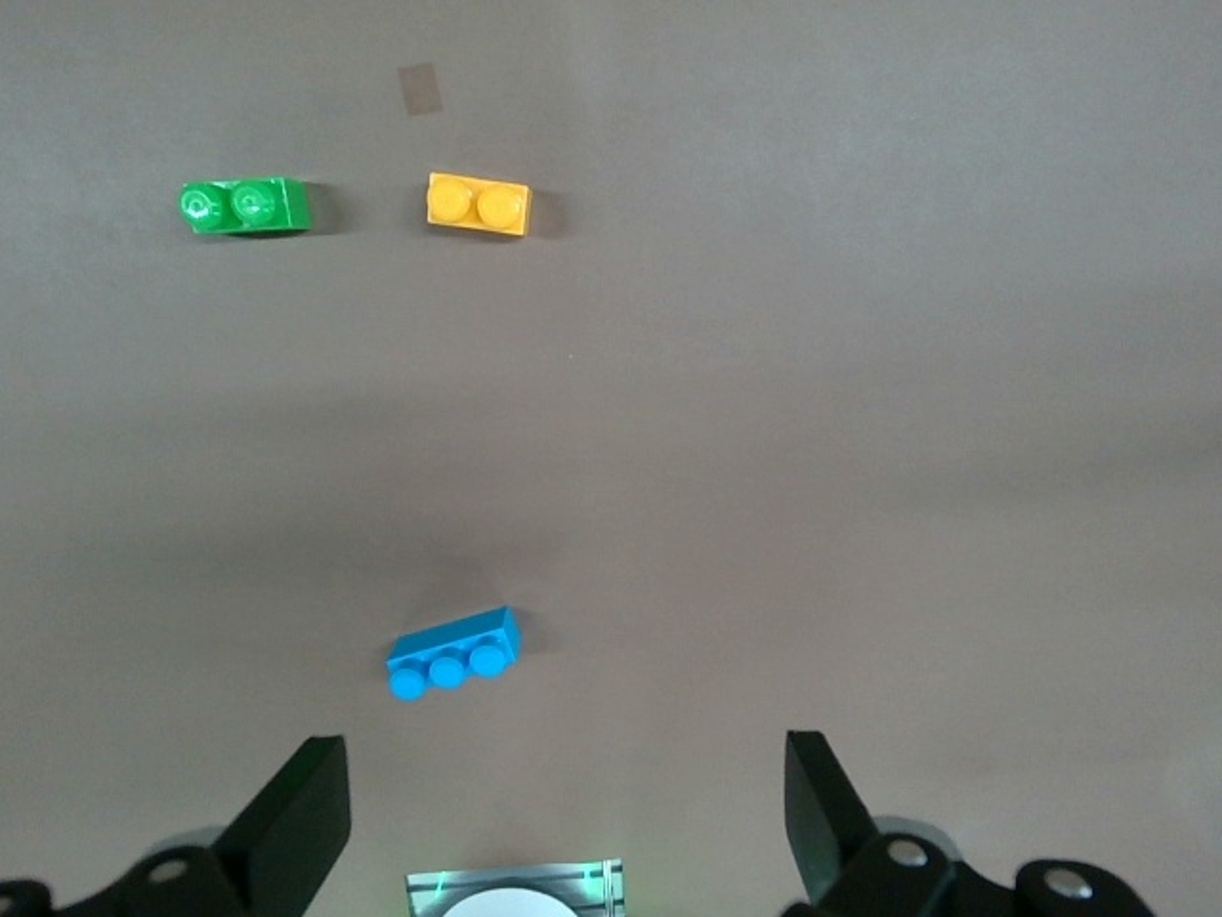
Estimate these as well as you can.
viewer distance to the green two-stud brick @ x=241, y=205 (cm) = 45.2
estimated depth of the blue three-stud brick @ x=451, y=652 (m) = 0.555
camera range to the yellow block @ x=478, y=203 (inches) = 18.3
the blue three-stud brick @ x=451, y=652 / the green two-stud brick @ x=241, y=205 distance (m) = 0.335
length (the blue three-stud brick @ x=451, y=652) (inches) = 4.0
